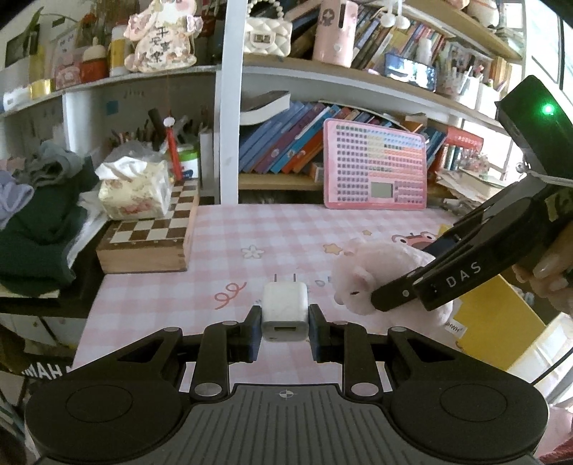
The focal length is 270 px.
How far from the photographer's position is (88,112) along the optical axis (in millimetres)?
520

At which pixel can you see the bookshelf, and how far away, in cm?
[279,150], 62.9 cm

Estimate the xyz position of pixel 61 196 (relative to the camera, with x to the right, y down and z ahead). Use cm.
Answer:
(-40.1, -9.0, 34.2)

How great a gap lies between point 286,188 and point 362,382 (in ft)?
1.912

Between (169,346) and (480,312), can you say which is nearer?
(169,346)

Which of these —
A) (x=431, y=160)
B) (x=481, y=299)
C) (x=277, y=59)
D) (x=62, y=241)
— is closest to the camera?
(x=481, y=299)

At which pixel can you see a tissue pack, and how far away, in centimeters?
[134, 190], 36.6 centimeters

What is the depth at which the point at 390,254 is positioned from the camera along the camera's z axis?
19.3 centimetres

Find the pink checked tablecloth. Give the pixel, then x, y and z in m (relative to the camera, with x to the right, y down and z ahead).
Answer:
[287,233], at (-0.001, -0.026, 0.503)

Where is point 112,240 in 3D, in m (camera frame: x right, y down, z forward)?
(-0.269, -0.010, 0.348)

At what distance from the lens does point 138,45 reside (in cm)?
33.5

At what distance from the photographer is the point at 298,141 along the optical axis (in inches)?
24.62

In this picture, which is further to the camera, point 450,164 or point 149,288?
point 450,164

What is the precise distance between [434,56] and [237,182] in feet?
2.199

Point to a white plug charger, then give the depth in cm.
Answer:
[285,308], 13.8 cm

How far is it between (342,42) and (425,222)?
0.474 meters

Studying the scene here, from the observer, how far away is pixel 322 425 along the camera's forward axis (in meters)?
0.048

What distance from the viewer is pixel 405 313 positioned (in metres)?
0.173

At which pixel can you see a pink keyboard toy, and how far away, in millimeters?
[374, 165], 622 millimeters

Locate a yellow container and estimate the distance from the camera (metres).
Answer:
(498,322), 0.239 metres

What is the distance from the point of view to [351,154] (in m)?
0.602

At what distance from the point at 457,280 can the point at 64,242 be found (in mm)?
471

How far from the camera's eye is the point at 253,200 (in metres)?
0.634
